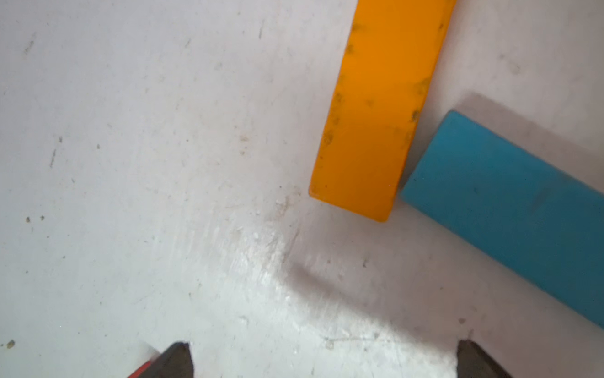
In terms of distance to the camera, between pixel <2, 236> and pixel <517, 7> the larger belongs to pixel <2, 236>.
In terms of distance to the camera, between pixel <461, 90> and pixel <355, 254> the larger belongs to pixel <355, 254>.
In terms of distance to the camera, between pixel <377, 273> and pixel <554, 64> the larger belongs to pixel <377, 273>.
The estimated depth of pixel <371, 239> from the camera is 11.6 cm.
